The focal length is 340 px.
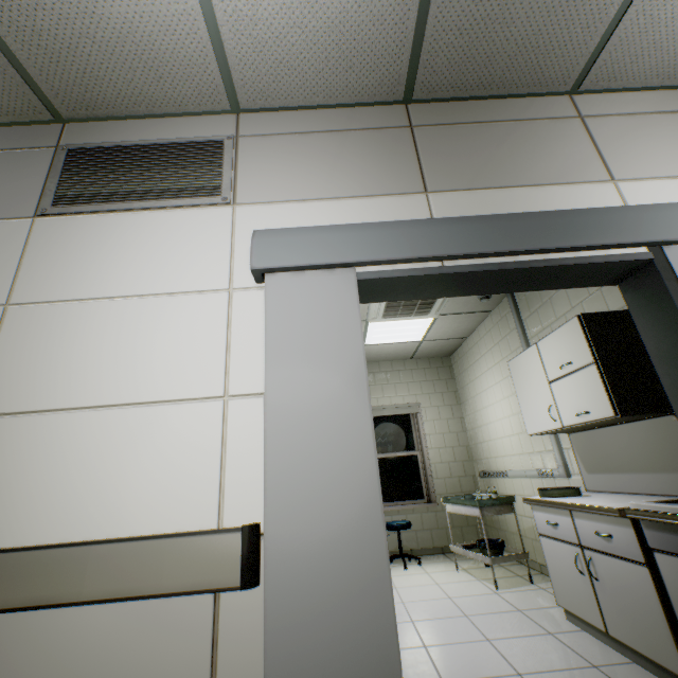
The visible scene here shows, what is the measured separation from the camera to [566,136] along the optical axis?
1930mm

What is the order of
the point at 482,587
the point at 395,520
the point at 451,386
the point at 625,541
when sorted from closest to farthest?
the point at 625,541 < the point at 482,587 < the point at 395,520 < the point at 451,386

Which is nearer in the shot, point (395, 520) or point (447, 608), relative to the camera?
point (447, 608)

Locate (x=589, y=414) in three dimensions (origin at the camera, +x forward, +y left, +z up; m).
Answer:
(2.60, -1.92, -0.58)

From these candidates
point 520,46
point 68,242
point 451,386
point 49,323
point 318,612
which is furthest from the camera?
point 451,386

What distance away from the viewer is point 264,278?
5.06 ft

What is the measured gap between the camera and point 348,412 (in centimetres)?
126

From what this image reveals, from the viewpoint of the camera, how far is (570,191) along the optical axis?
178cm

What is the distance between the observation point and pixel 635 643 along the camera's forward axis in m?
2.15

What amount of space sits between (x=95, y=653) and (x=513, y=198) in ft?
8.17

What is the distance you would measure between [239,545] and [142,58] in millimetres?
2264

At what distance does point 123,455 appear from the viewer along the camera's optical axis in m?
1.29

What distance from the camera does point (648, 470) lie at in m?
2.59

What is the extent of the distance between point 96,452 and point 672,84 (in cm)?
360

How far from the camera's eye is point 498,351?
478 cm

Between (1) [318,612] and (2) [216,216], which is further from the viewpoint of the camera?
(2) [216,216]

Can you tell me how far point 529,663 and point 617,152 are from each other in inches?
129

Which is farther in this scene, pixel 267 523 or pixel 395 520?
pixel 395 520

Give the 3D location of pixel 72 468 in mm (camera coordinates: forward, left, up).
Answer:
(1270, 998, -486)

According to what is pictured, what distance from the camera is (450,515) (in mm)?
5660

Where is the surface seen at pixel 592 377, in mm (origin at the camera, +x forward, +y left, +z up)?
(2535, -1897, -289)

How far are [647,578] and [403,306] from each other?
3.13 meters

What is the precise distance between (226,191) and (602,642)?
13.0ft
